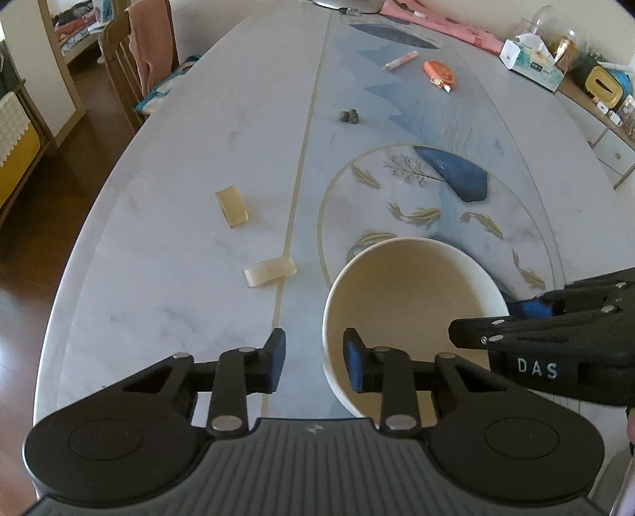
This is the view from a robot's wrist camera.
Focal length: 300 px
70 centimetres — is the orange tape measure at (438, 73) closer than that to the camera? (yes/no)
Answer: yes
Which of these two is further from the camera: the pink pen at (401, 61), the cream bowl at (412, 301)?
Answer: the pink pen
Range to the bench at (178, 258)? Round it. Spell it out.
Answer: twenty-one centimetres
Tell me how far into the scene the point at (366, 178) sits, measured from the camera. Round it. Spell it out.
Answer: twenty-six centimetres
